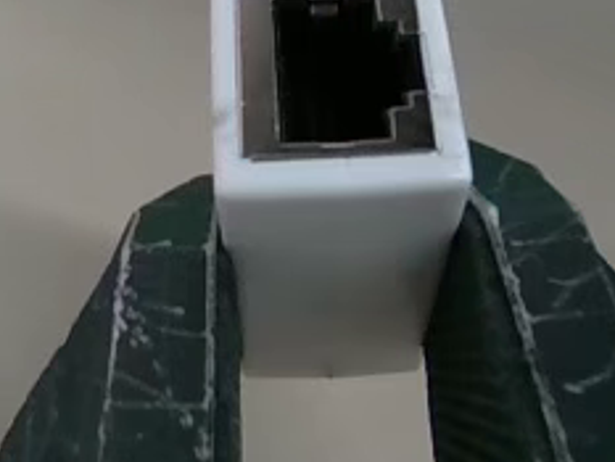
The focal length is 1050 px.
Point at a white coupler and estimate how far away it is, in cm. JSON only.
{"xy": [339, 194], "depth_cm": 7.7}
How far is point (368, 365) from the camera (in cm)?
9.3
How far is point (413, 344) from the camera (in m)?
0.09
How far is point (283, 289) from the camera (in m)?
0.09
